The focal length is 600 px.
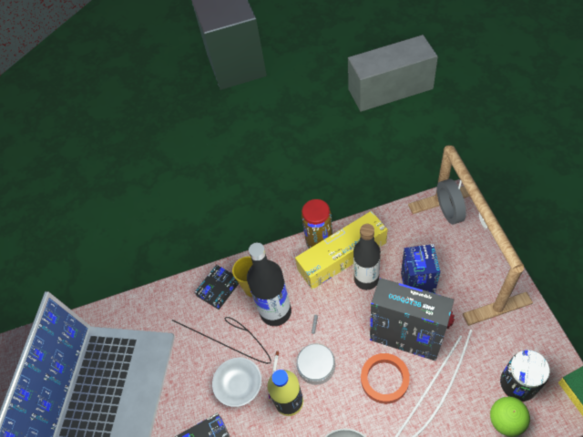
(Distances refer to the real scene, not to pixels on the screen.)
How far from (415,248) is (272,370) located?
0.418 metres

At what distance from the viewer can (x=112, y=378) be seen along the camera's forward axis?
1.349 meters

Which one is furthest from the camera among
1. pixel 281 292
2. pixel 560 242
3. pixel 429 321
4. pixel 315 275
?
pixel 560 242

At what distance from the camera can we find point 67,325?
133.3 centimetres

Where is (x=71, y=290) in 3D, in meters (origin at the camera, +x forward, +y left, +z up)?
(2.374, 0.862, -0.284)

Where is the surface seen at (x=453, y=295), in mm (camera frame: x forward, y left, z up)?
(1381, -379, -180)

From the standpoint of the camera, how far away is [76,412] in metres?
1.314

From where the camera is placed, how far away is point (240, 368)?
1.334m

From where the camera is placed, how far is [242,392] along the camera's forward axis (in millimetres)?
1308

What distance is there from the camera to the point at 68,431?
1.295 metres

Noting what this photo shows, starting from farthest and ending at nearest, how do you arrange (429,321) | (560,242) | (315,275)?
(560,242) > (315,275) > (429,321)

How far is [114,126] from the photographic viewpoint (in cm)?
281.7

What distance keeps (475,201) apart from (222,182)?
59.02 inches

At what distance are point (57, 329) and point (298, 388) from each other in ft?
1.759

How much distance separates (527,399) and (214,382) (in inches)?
26.16

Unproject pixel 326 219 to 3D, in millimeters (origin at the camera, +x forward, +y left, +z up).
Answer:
(1367, -81, -3)

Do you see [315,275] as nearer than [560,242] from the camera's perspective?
Yes

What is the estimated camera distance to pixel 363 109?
8.887 feet

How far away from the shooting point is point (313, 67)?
2895mm

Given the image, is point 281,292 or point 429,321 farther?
point 281,292

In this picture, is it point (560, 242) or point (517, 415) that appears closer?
point (517, 415)

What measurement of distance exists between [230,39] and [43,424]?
187.1 centimetres

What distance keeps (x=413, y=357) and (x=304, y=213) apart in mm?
404
